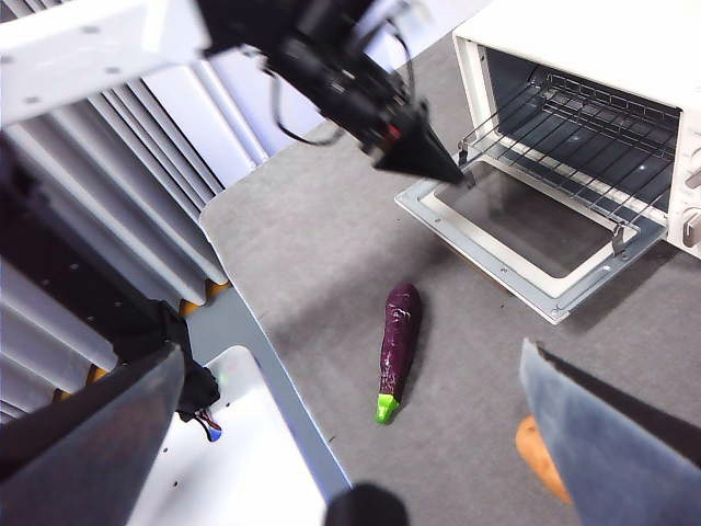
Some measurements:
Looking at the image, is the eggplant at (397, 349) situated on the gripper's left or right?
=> Right
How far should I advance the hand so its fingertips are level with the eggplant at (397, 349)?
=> 37.9 centimeters
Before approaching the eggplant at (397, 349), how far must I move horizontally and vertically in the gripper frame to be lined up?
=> Right 4.2 centimeters, then down 22.2 centimeters
